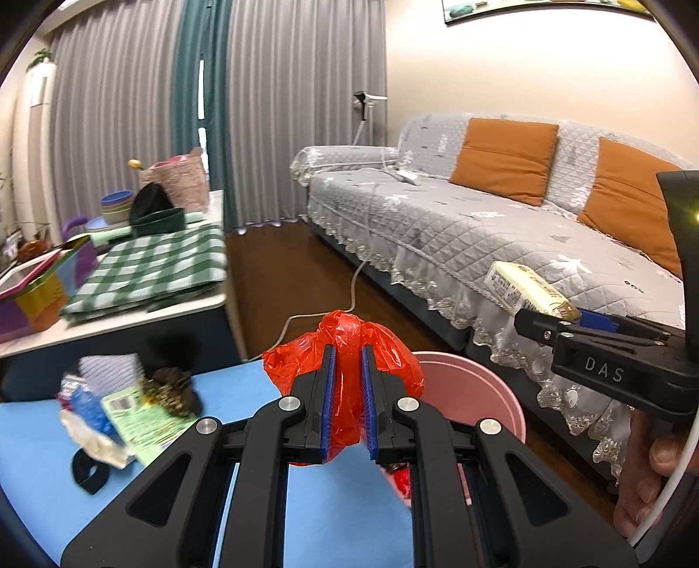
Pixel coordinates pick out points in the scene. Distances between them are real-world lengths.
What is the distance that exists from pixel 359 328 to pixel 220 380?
258 millimetres

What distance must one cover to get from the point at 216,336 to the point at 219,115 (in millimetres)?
1931

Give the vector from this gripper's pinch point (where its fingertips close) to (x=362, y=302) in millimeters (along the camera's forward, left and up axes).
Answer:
(899, -50, -33)

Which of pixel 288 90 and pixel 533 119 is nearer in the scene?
pixel 533 119

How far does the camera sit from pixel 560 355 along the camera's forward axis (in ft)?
0.294

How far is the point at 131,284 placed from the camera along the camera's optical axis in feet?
0.908

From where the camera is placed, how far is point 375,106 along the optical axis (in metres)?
1.919

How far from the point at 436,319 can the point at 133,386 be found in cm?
73.8

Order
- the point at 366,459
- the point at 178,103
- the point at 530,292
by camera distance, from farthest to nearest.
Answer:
the point at 178,103
the point at 366,459
the point at 530,292

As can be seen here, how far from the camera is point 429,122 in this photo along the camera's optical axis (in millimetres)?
1436

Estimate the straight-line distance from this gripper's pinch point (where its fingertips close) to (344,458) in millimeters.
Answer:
159

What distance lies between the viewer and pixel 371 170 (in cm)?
157.1

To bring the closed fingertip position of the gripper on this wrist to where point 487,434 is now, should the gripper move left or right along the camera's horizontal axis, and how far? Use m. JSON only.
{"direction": "right", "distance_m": 0.040}

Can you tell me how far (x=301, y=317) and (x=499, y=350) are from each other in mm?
655

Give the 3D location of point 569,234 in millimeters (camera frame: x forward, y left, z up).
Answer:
(520, -576, 131)

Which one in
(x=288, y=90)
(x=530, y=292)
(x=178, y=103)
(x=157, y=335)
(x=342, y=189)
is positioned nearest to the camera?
(x=530, y=292)

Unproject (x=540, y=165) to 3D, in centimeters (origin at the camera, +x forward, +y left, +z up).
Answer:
(80.4, -77.0, 48.2)

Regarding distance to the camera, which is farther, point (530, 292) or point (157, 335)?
point (157, 335)

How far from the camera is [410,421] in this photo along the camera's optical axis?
7.1 centimetres

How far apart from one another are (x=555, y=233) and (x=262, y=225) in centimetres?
198.6

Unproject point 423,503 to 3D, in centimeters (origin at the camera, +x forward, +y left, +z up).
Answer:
(4.3, -1.6, -4.9)

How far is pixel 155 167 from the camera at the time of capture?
58.9 cm

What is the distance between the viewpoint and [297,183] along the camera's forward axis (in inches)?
79.68

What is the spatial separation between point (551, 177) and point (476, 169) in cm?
35.5

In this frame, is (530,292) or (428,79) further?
(428,79)

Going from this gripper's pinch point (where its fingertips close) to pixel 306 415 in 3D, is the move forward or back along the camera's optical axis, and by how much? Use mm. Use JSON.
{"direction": "back", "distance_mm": 56}

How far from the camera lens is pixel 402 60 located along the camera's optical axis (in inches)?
63.15
